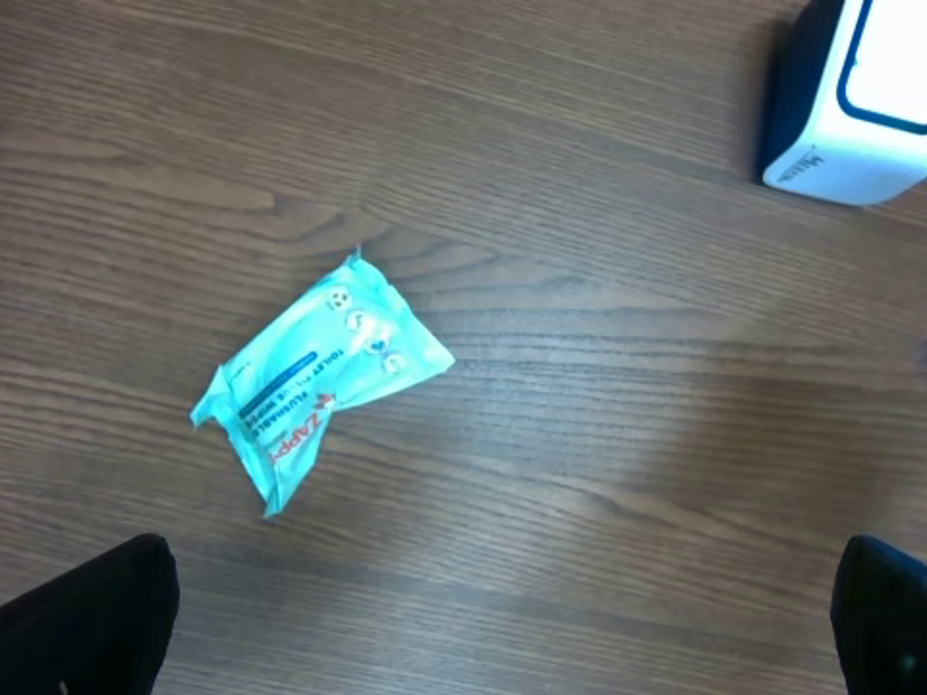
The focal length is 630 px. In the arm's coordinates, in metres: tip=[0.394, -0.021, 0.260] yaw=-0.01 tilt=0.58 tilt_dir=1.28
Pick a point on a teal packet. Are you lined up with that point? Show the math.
Teal packet: at (346, 348)
Spot straight below the gripper: (403, 454)
Gap right in the image ≈ -0.033 m
Gap up in the image ≈ 0.057 m
Image right, in the arm's axes = (cos(yaw), sin(yaw)) = (cos(-0.01), sin(-0.01)) = (1.000, -0.010)
Image up, in the arm's axes = (-sin(yaw), cos(yaw)) = (0.010, 1.000)
Move = gap right · image right + gap up · image up = -0.033 · (1.000, -0.010) + 0.057 · (0.010, 1.000) = (-0.032, 0.057) m
Target = tip + move = (0.394, -0.021) + (-0.032, 0.057) = (0.362, 0.036) m
Length of the move = √((-0.032)² + 0.057²) = 0.065 m
Lined up (within 0.02 m)? 0.065 ≥ 0.02, so no
